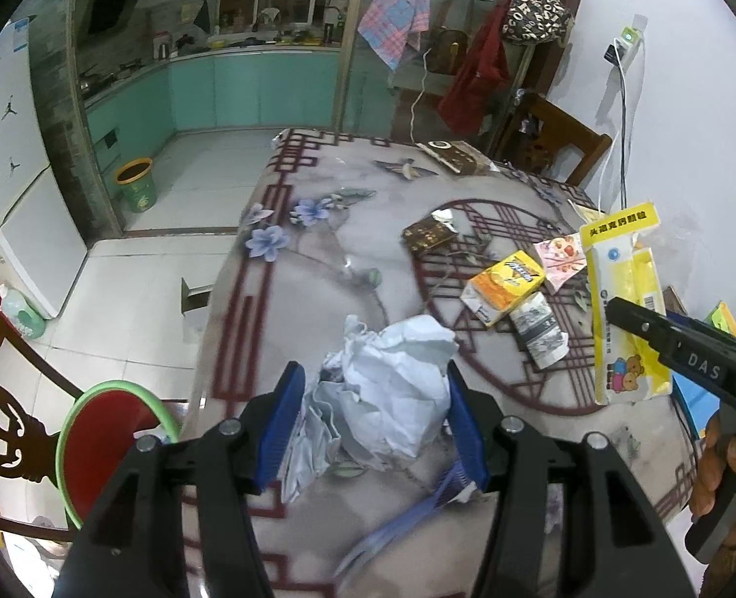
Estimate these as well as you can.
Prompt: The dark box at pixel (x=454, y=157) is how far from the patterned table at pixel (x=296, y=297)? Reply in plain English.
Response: Straight-line distance, the patterned table at pixel (x=296, y=297) to the dark box at pixel (x=454, y=157): 472 mm.

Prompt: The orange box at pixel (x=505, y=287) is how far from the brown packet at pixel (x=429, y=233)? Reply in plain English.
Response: Straight-line distance, the brown packet at pixel (x=429, y=233) to the orange box at pixel (x=505, y=287): 127 mm.

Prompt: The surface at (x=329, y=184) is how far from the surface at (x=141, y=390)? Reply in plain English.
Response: Straight-line distance, the surface at (x=141, y=390) to the surface at (x=329, y=184): 427 mm.

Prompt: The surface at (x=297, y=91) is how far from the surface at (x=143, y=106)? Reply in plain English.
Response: Straight-line distance, the surface at (x=143, y=106) to the surface at (x=297, y=91): 1248 mm.

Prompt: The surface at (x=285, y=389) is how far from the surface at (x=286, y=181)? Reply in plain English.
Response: Straight-line distance, the surface at (x=286, y=181) to the surface at (x=285, y=389): 452 mm.

